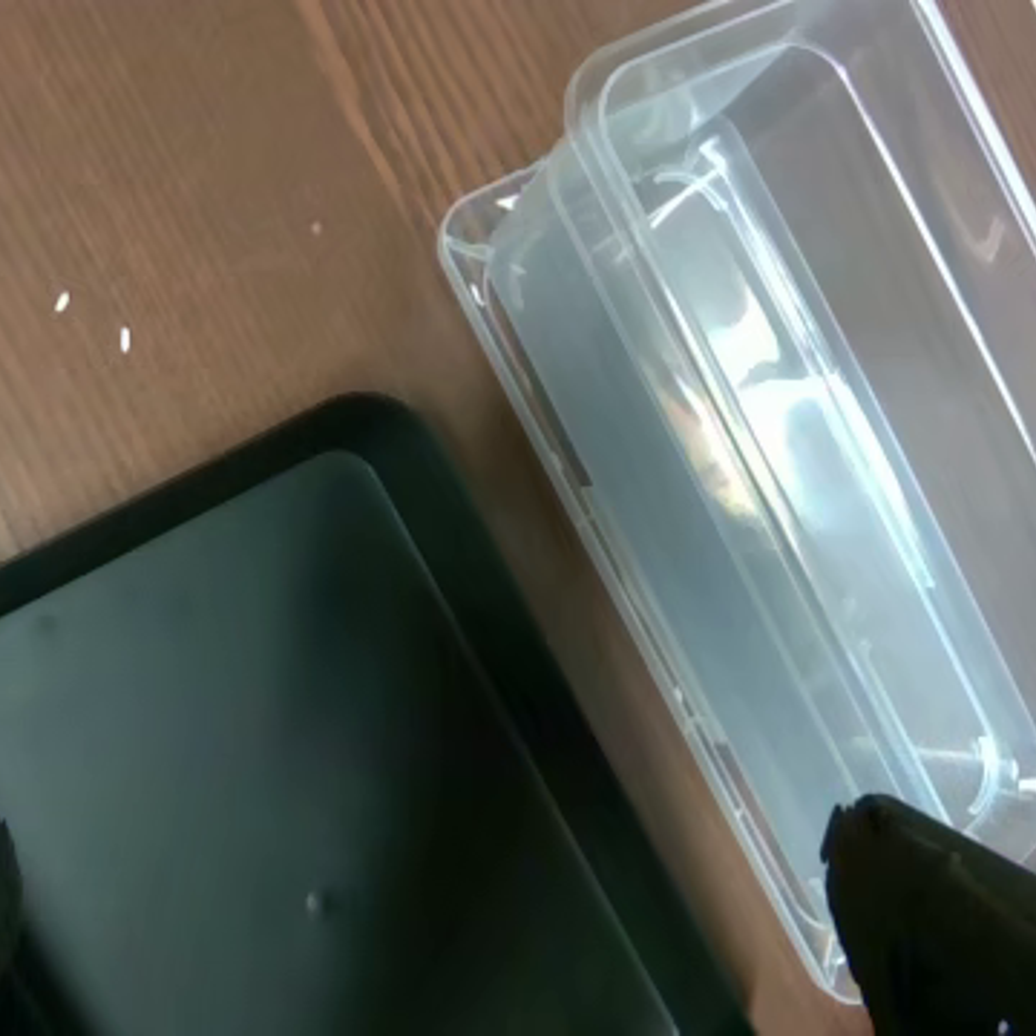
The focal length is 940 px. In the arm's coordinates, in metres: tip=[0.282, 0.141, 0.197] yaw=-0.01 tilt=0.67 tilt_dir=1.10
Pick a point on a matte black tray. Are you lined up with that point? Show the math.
Matte black tray: pixel (240, 692)
Going straight down, the gripper lands at: (191, 712)
Offset right in the picture ≈ 0.015 m
Offset up in the picture ≈ 0.006 m
Picture right, in the arm's axes = (cos(yaw), sin(yaw)) = (cos(-0.01), sin(-0.01)) = (1.000, -0.010)
Picture up, in the arm's axes = (-sin(yaw), cos(yaw)) = (0.010, 1.000)
Move = offset right * picture right + offset up * picture up = 0.015 * (1.000, -0.010) + 0.006 * (0.010, 1.000) = (0.015, 0.006) m
Goal = tip + move = (0.282, 0.141) + (0.015, 0.006) = (0.297, 0.147) m
Distance to move = sqrt(0.015^2 + 0.006^2) = 0.016 m
Lined up (within 0.02 m)? 0.016 < 0.02, so yes
